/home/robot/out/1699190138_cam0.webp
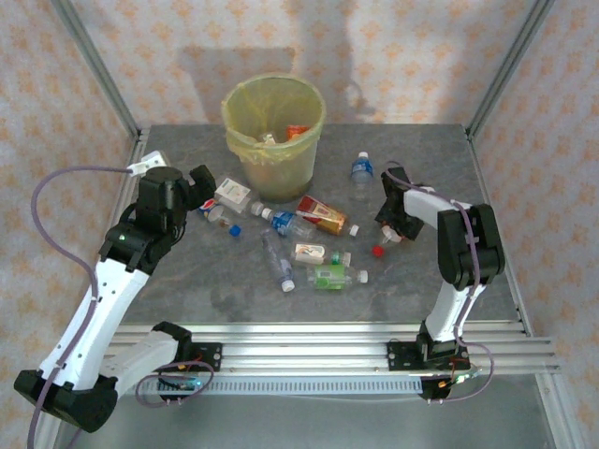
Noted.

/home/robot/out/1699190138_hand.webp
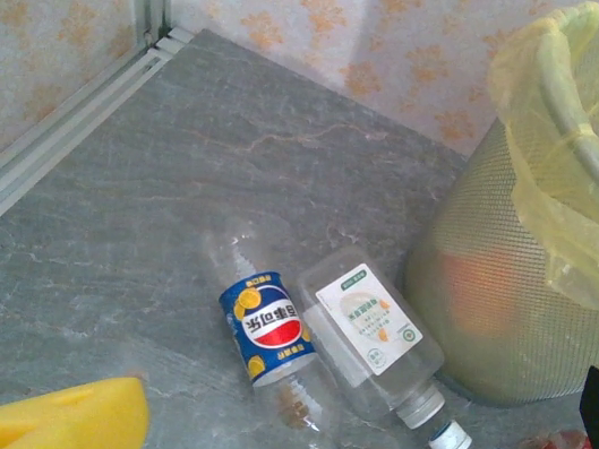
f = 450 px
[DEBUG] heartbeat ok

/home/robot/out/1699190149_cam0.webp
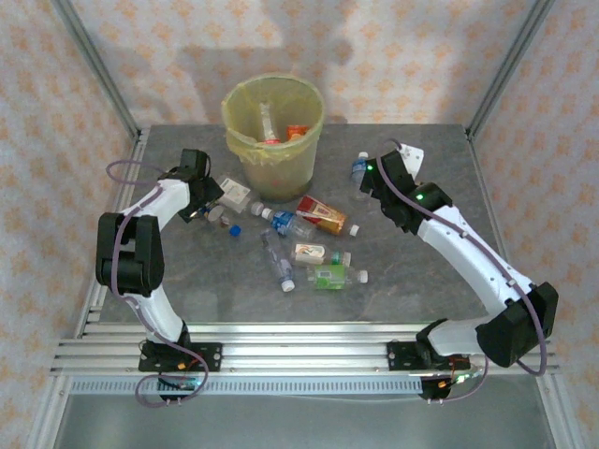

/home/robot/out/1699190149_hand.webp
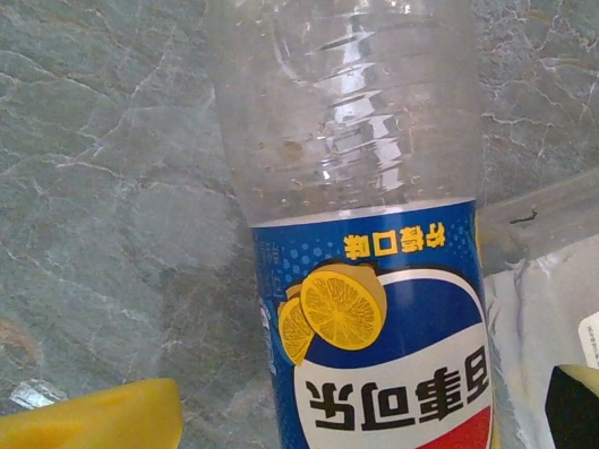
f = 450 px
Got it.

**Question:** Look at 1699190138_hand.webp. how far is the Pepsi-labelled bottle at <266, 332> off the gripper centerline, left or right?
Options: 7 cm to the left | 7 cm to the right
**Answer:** 7 cm to the left

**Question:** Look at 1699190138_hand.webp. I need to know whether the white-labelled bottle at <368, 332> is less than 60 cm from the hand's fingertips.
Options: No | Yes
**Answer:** Yes

